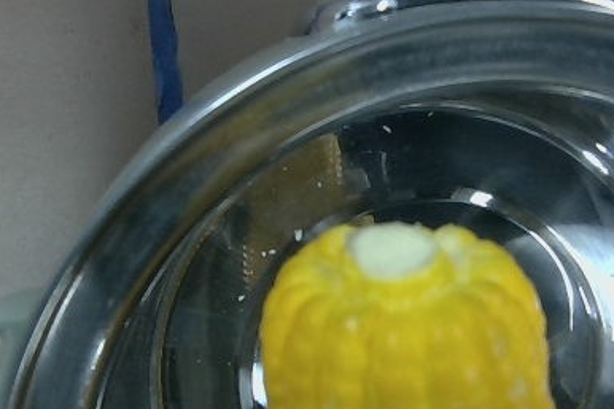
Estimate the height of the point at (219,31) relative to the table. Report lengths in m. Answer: 0.000
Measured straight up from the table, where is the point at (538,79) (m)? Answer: 0.128
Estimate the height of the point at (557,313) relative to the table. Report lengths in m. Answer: 0.037
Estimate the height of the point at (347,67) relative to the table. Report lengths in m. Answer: 0.133
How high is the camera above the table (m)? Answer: 0.290
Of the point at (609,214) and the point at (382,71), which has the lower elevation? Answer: point at (609,214)
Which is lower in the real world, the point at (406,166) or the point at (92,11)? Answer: point at (92,11)
